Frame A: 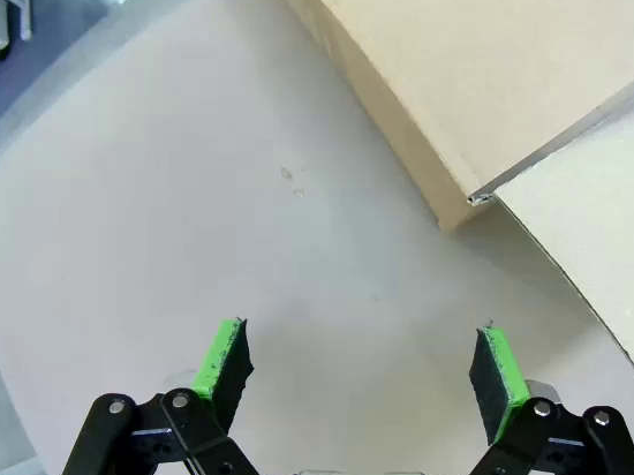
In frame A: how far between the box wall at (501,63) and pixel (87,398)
13.3 inches

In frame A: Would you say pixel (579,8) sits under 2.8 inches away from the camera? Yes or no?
no

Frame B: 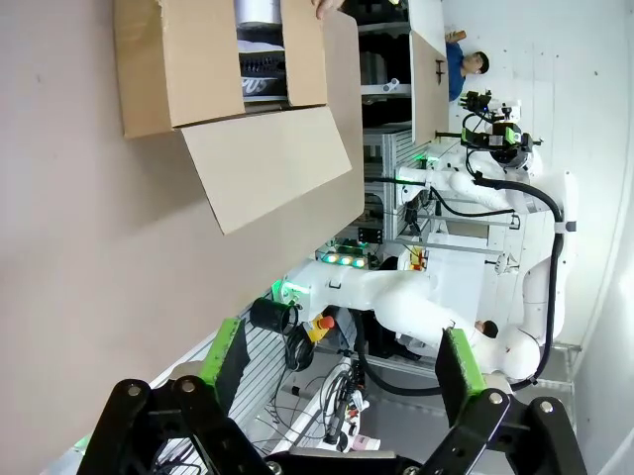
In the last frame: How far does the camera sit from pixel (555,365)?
120.9 inches

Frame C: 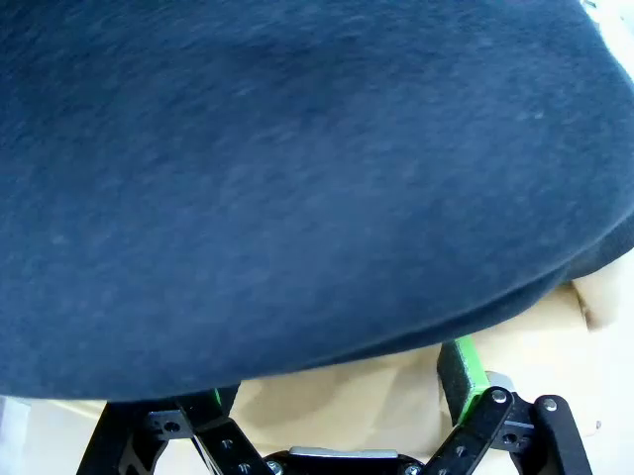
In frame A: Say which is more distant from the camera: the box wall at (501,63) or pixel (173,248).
pixel (173,248)

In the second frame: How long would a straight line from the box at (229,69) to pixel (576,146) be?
128.6 inches

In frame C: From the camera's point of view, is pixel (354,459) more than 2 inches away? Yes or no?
yes

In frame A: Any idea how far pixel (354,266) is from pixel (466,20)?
5.9 inches

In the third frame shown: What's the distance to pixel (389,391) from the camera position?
5.8 inches

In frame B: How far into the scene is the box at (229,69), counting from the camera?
15.4 inches

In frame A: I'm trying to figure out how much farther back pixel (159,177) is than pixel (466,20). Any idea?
5.5 inches

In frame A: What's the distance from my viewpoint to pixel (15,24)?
50.0 inches

